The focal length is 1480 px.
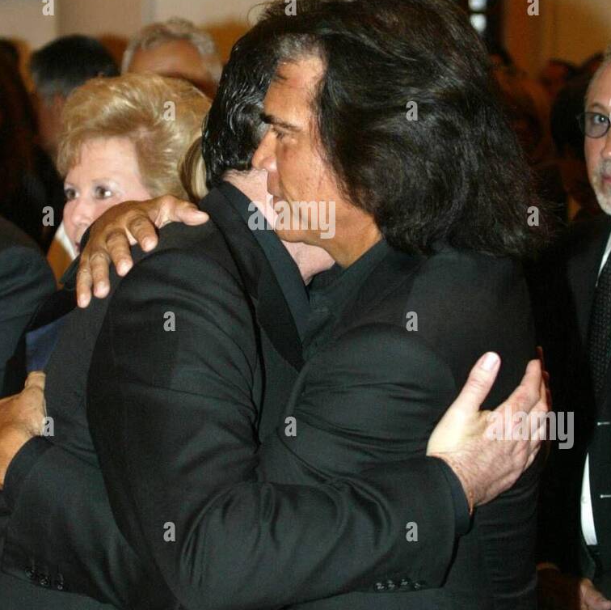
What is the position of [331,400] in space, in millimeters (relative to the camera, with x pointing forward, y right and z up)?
(2239, 40, -144)

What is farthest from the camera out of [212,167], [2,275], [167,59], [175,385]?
[167,59]

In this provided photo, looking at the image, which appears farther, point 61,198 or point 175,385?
point 61,198

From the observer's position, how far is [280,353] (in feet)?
7.83

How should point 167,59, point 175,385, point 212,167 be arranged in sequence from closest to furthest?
1. point 175,385
2. point 212,167
3. point 167,59

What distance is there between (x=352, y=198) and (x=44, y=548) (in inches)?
29.0

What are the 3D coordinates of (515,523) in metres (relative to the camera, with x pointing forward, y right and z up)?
(2.46, 0.35, -0.36)

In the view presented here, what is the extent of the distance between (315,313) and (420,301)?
0.23 metres

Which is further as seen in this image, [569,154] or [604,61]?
[569,154]

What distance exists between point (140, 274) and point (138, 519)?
38 centimetres

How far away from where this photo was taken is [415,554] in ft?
7.24

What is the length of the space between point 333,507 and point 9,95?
13.0 ft

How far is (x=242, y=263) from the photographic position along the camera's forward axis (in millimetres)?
2344

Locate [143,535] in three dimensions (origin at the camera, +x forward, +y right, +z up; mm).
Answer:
(2186, -238, -339)

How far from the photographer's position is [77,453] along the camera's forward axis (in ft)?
7.80

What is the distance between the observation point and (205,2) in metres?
9.31

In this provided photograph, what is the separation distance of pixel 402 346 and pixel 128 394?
1.37ft

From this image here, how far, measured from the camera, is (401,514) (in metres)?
2.19

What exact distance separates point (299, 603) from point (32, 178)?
376 cm

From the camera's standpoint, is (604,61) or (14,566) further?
(604,61)

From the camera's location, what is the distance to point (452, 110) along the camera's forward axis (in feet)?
7.74

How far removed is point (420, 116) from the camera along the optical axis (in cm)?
234

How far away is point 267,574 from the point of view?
2.12 m
